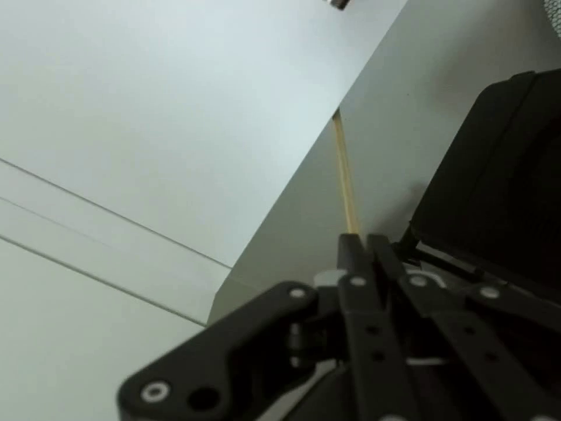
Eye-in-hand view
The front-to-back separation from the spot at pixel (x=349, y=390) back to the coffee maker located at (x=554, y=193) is 19.6 centimeters.
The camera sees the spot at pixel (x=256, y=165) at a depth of 28.5 centimeters.
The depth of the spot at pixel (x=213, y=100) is 26.6 centimeters.
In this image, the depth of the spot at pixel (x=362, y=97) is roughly 61.1 centimeters.
